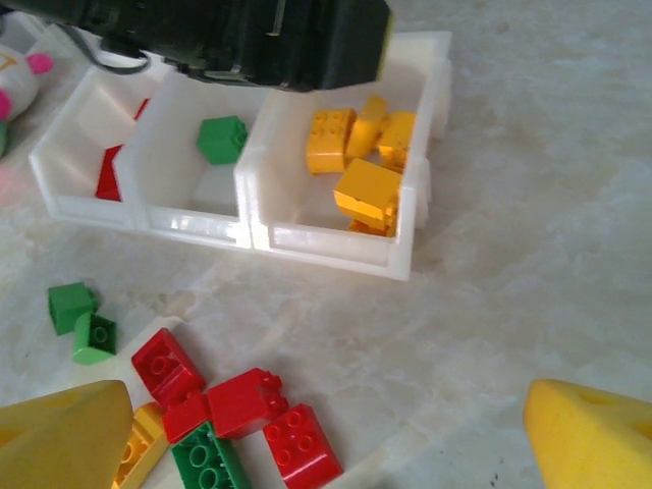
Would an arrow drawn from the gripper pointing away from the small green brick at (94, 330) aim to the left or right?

right

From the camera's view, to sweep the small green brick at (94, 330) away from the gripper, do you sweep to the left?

yes

